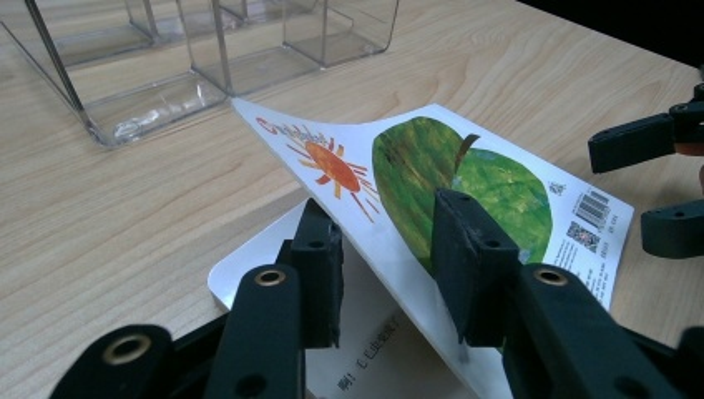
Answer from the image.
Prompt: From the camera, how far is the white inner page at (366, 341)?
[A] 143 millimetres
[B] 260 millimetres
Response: [A]

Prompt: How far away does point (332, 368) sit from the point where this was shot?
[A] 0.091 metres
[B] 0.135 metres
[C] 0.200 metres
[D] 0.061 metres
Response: [B]

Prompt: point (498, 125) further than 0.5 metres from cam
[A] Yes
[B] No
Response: [B]

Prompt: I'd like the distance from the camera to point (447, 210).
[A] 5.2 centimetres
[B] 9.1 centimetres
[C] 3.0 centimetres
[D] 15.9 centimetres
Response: [B]

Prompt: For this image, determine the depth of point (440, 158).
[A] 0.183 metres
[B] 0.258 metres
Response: [A]

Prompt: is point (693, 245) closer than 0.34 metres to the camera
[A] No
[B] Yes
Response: [B]

